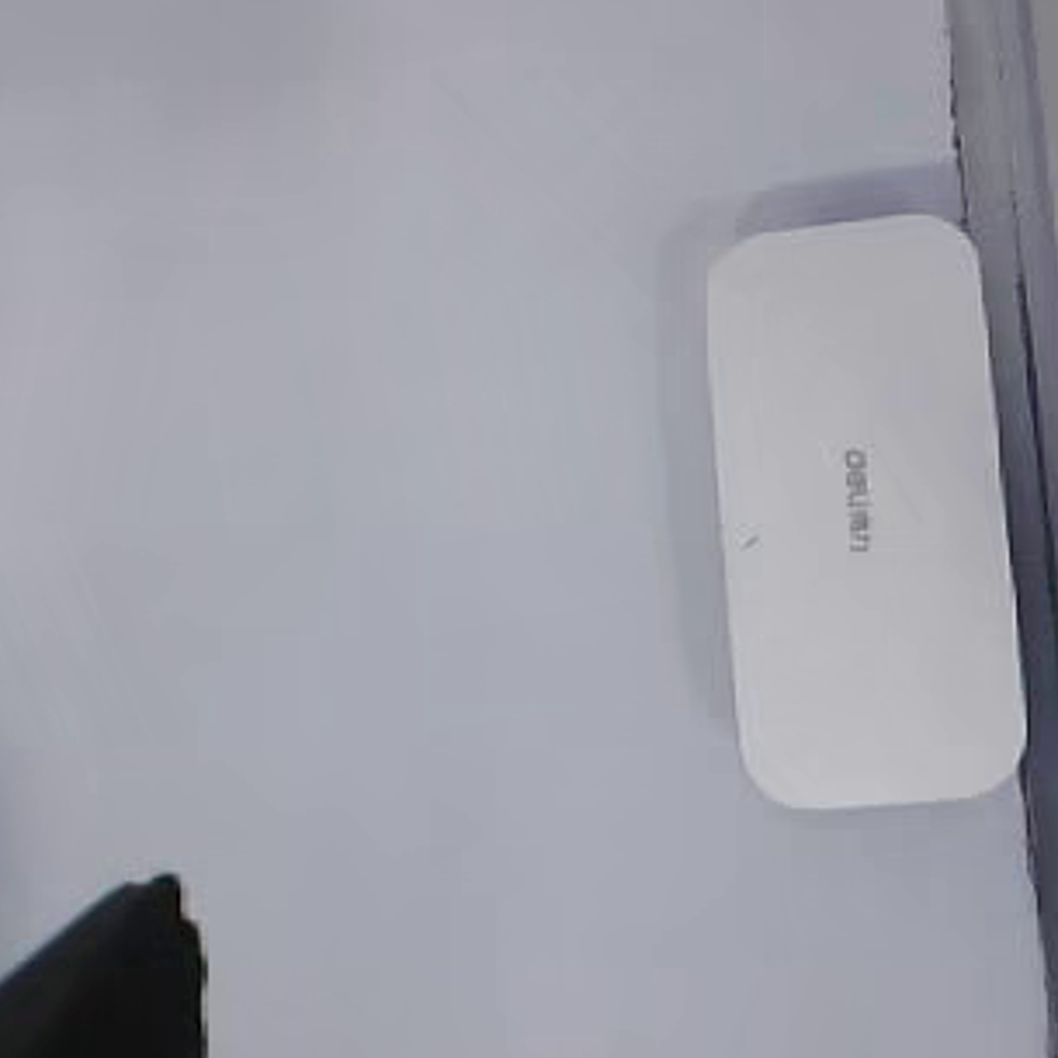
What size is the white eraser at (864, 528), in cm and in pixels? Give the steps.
Real size ≈ 13.7 cm
Opposite edges: (837, 226), (889, 803)
Size in pixels = √((889 - 837)² + (803 - 226)²) = 579 px
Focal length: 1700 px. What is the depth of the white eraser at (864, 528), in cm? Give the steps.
Distance = focal length × real size / size in pixels = 1700 × 13.7 / 579 = 40.2 cm
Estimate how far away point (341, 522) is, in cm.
43.2
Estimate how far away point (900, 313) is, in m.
0.400
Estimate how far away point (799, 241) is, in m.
0.406
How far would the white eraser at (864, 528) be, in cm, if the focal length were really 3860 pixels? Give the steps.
Distance = focal length × real size / size in pixels = 3860 × 13.7 / 579 = 91.3 cm
